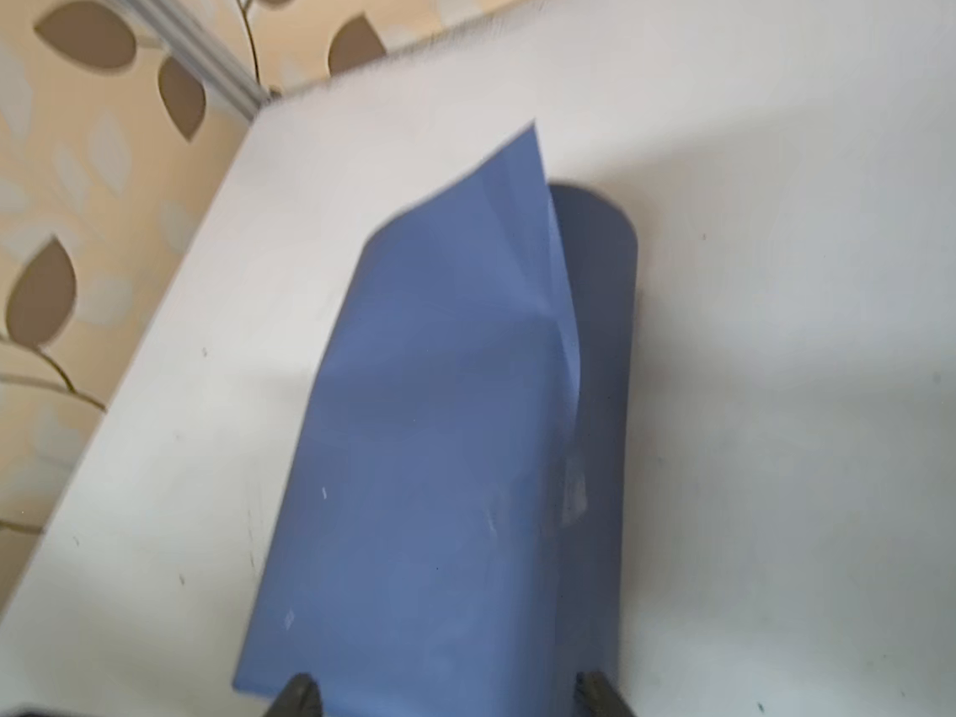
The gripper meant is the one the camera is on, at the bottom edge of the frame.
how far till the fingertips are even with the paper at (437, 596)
approx. 2.9 inches
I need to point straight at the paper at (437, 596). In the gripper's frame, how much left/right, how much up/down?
0.1 inches left; 2.2 inches down
